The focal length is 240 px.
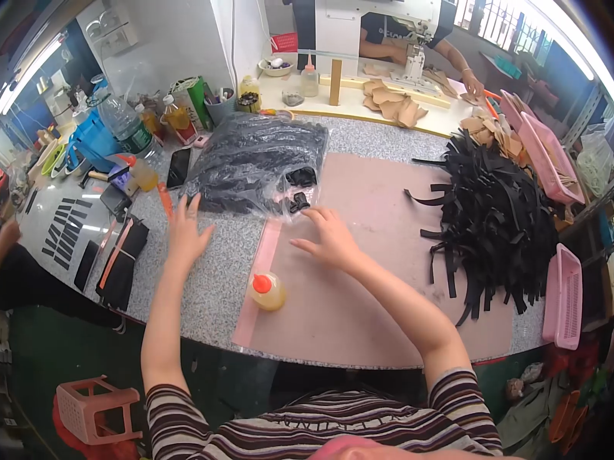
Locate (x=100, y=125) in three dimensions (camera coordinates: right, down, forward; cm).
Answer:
(-65.2, -34.3, 47.5)

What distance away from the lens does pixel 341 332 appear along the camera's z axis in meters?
0.435

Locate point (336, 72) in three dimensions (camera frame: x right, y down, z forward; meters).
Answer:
(0.100, -0.480, 0.595)

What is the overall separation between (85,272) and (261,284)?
0.620m

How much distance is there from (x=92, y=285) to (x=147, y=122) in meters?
0.541

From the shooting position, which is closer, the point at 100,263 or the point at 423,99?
the point at 100,263

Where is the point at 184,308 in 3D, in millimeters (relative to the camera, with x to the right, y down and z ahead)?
(-267, 173, 445)

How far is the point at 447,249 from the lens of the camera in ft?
1.628

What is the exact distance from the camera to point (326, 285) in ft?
1.555

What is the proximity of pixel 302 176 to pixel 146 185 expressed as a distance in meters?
0.472

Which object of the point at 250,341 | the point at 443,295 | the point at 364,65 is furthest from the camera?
the point at 364,65

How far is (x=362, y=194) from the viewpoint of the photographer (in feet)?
1.884

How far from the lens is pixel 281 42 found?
44.37 inches

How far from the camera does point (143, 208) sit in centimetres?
55.5

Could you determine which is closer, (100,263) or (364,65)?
(100,263)

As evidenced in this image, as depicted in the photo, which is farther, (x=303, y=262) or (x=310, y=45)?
(x=310, y=45)

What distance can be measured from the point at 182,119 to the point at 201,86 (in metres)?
0.121

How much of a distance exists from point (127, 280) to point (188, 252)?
0.731 ft

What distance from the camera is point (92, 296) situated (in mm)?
435

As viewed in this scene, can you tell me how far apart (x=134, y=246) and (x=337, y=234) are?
0.486 meters

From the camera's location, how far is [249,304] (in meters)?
0.453

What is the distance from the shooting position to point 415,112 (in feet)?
2.246

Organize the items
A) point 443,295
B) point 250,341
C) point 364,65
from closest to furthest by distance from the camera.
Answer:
point 250,341
point 443,295
point 364,65
